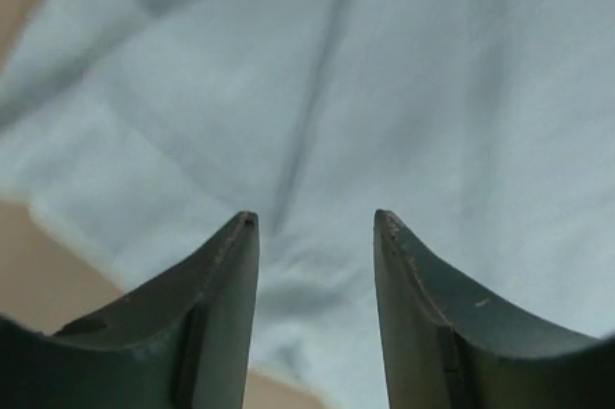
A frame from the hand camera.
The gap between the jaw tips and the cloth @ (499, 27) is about 0.135 metres.
